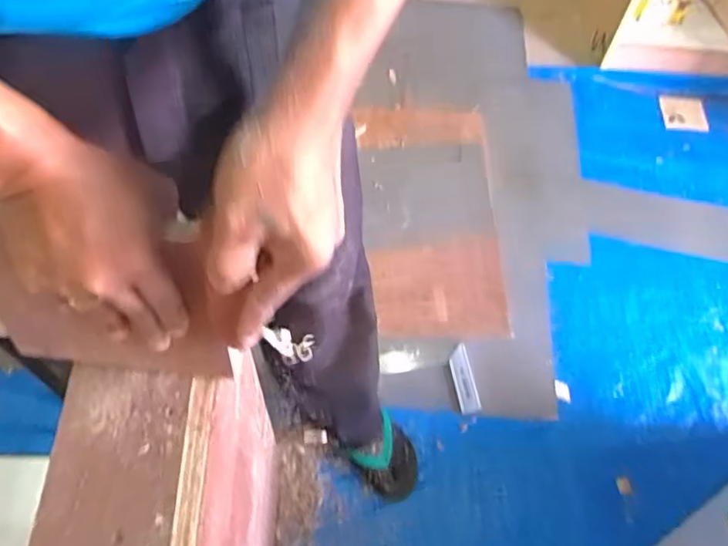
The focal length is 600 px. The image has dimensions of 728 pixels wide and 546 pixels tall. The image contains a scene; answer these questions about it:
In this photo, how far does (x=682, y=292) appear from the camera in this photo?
1.285m

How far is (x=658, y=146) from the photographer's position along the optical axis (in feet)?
5.088

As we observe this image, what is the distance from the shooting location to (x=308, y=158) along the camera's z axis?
327 mm

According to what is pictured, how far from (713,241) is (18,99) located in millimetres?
1386

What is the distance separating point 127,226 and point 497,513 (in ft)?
2.805

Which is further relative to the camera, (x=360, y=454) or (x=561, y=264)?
(x=561, y=264)

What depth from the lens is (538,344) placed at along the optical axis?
118.3 cm

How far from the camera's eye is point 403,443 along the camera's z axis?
1.059 meters

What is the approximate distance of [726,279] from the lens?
130.3cm

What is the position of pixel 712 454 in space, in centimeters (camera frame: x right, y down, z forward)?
(62.3, 32.4, 107.9)

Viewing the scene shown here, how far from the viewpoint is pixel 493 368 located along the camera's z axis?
45.27 inches

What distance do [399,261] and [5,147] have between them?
95.6cm

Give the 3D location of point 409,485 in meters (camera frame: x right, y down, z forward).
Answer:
(0.078, 0.361, 1.026)

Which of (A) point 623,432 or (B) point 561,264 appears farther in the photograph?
(B) point 561,264

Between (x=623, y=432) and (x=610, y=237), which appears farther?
(x=610, y=237)

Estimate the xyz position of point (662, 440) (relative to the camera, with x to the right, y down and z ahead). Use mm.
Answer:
(544, 305, 1099)

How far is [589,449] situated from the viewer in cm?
107.5

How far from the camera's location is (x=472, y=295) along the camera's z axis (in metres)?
1.215

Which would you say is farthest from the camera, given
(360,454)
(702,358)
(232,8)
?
(702,358)

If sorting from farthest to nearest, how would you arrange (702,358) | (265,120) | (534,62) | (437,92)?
1. (534,62)
2. (437,92)
3. (702,358)
4. (265,120)

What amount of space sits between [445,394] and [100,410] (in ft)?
2.477

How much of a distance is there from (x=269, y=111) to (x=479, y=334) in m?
0.926

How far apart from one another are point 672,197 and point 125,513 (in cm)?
139.9
